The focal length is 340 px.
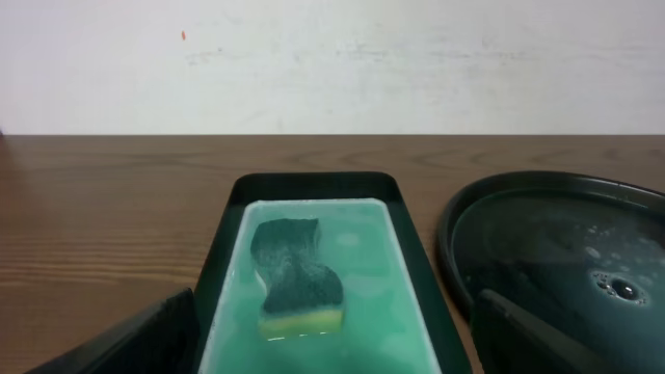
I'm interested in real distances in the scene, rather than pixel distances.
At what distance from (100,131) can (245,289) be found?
48.2 cm

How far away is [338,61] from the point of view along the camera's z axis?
1.769 ft

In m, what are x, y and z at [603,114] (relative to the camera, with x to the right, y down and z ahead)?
(0.487, -0.133, 0.607)

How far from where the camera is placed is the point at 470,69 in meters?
0.554

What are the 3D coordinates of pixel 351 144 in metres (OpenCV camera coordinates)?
(0.027, -0.073, 0.575)

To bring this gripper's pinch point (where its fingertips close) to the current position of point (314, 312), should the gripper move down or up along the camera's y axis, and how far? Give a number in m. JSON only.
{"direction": "down", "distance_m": 0.058}

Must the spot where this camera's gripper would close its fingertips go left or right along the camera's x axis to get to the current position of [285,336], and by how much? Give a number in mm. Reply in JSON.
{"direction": "left", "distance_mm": 38}

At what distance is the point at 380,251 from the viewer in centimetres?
34.5

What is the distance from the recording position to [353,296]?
0.297m

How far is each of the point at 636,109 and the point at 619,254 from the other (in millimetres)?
418

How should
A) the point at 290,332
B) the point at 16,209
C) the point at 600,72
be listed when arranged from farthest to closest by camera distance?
1. the point at 600,72
2. the point at 16,209
3. the point at 290,332

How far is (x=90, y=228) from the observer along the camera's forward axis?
0.377 m

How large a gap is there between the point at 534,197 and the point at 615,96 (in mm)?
335

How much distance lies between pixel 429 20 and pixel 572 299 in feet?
1.386

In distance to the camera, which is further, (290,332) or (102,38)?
(102,38)

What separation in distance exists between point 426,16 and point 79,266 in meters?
0.547

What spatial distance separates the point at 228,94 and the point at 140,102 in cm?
15.0

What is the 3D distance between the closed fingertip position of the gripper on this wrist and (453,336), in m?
0.202

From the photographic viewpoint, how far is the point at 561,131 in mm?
620

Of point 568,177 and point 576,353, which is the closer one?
point 576,353

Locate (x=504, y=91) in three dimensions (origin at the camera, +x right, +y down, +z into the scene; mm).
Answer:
(290, -165, 577)

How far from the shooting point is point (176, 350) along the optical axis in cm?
8.5

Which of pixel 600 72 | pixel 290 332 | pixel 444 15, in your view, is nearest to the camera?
pixel 290 332

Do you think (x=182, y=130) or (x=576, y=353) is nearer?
(x=576, y=353)

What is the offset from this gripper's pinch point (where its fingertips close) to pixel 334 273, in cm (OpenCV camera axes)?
(0.0, 3.9, 19.0)

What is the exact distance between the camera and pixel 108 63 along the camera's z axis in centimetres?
53.3

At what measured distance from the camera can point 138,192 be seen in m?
0.440
